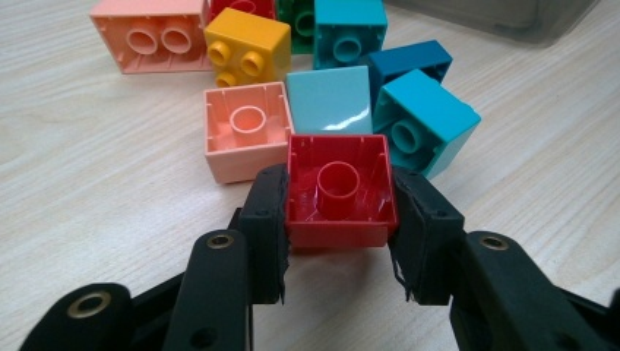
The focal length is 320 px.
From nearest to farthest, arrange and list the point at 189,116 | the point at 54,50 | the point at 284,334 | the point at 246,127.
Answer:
the point at 284,334, the point at 246,127, the point at 189,116, the point at 54,50

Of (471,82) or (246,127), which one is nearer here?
(246,127)

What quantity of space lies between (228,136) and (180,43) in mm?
66

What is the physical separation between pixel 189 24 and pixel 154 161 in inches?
2.56

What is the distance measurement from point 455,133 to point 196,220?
0.10m

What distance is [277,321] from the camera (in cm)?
10.3

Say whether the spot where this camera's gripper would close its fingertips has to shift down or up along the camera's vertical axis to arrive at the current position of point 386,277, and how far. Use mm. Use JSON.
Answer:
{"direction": "down", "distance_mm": 28}

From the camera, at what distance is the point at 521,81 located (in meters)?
0.17

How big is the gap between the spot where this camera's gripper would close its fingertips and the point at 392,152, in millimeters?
35

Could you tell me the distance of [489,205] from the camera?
0.13 metres

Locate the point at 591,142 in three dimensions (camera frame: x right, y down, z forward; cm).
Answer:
(13.0, -1.5, 14.5)

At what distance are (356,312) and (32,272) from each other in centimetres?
11.2

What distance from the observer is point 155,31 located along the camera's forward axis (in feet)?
0.48

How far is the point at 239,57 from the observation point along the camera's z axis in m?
0.14

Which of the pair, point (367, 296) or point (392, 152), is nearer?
point (367, 296)

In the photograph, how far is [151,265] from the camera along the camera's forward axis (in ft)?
0.36

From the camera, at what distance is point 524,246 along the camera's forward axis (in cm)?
11.8

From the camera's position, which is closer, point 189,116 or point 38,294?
point 38,294

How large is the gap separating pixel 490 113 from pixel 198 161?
0.454ft

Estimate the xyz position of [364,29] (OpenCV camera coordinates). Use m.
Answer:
(0.024, -0.064, 0.139)

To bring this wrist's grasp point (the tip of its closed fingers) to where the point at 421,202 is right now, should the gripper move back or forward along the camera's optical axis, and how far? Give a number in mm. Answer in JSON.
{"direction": "back", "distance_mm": 40}

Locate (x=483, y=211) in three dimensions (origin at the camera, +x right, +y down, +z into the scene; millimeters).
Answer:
(69, 14, 125)

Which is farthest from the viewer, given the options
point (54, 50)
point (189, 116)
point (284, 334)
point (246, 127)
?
point (54, 50)

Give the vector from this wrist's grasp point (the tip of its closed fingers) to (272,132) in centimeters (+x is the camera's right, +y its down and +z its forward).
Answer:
(-2.4, -2.4, 1.0)

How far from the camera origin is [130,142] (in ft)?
0.46

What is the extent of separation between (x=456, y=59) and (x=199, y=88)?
0.14 meters

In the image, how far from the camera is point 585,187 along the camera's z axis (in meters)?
0.13
